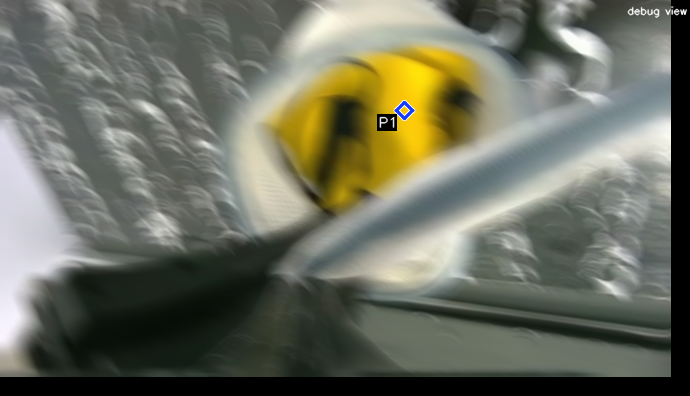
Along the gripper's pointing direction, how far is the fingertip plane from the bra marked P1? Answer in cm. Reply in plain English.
The bra marked P1: 15.7 cm.
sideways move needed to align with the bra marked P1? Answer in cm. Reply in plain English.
5.9 cm right.
